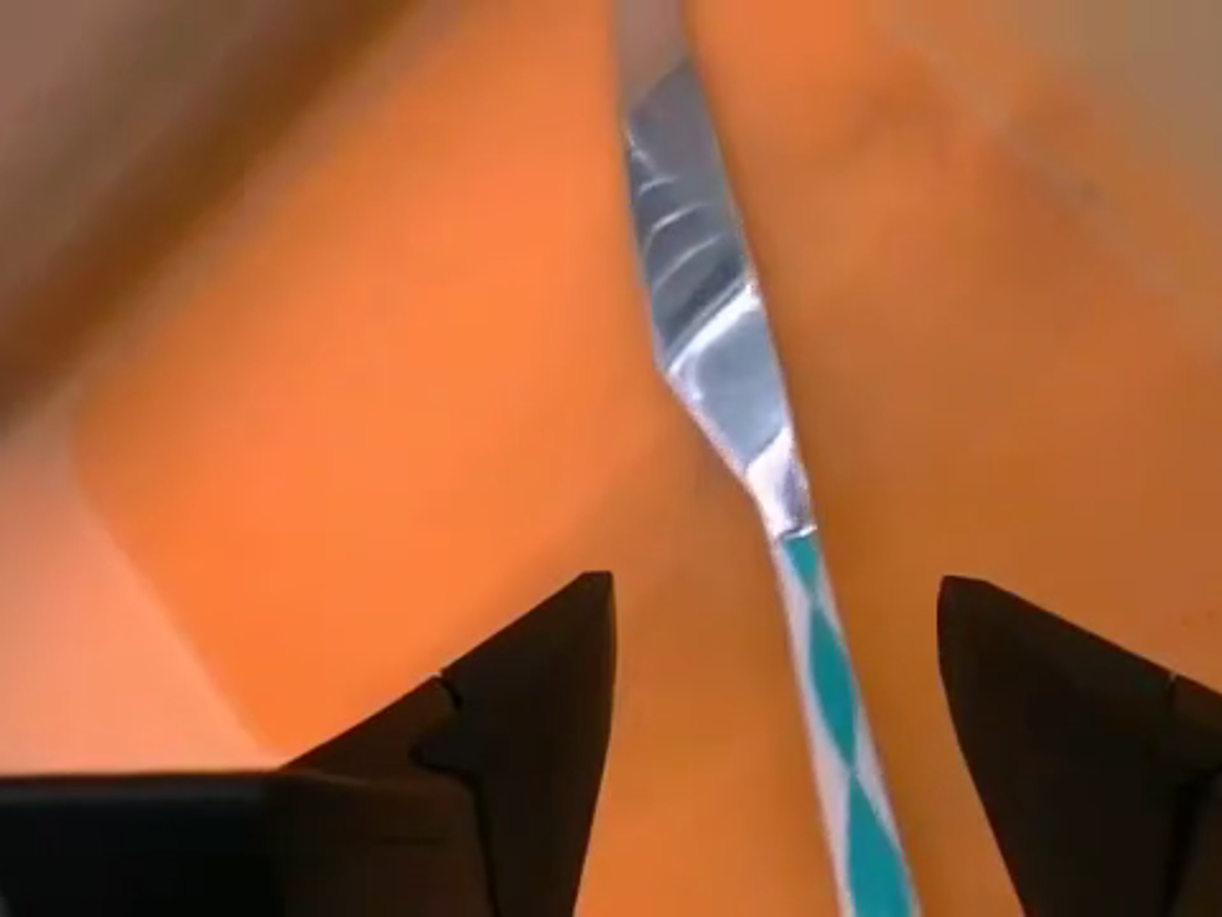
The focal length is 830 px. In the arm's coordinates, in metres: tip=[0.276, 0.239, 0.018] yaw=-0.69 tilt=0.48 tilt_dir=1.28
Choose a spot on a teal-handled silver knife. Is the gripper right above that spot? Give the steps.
Teal-handled silver knife: pixel (711, 334)
Where the gripper would land: (788, 601)
Gap right in the picture ~ -0.011 m
Gap up in the picture ~ 0.040 m
Picture right, in the arm's axes = (cos(yaw), sin(yaw)) = (cos(-0.69), sin(-0.69)) = (0.771, -0.637)
Picture up, in the arm's axes = (-sin(yaw), cos(yaw)) = (0.637, 0.771)
Move = gap right * picture right + gap up * picture up = -0.011 * (0.771, -0.637) + 0.040 * (0.637, 0.771) = (0.017, 0.038) m
New position = tip + move = (0.276, 0.239) + (0.017, 0.038) = (0.293, 0.277) m
Length of the move = sqrt(0.017**2 + 0.038**2) = 0.042 m
Lined up (within 0.02 m)? 0.042 >= 0.02, so no
